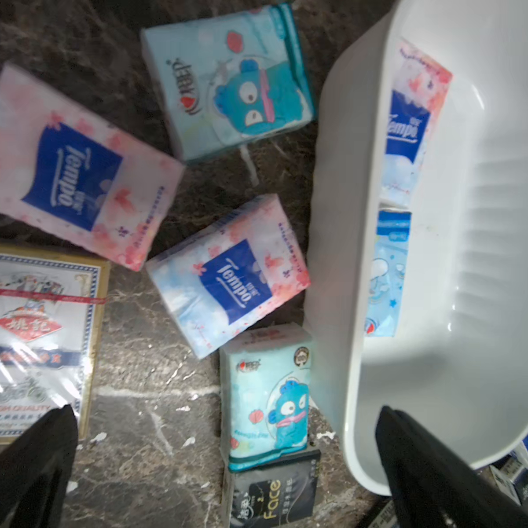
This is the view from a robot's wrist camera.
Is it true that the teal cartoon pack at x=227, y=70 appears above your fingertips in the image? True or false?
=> True.
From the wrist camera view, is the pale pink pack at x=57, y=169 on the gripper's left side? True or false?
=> True.
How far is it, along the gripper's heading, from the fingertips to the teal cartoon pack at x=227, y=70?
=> 9.0 centimeters.
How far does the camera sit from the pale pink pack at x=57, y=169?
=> 11.7 centimeters.
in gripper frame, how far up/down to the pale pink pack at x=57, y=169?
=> Up 6.4 centimeters.
